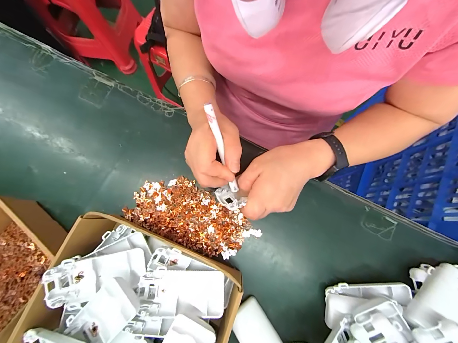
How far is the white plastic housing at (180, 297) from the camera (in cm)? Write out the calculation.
Opposite edges: (136, 294), (223, 294)
Real size ~ 9.8 cm
Size in pixels = 223 - 136 = 87 px
Focal length ~ 190 px
Distance from the camera = focal length * real size / size in pixels = 190 * 9.8 / 87 = 21.4 cm
